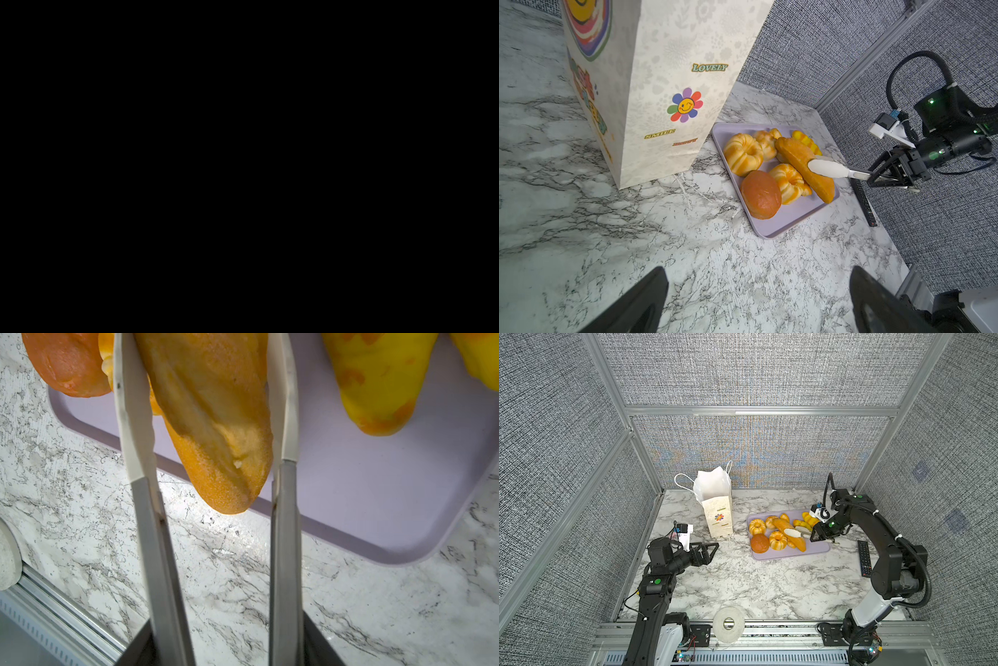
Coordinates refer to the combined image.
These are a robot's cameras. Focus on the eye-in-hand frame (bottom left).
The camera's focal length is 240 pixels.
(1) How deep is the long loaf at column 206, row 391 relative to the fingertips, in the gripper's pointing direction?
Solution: 6.6 centimeters
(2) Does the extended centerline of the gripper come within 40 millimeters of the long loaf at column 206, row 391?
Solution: no
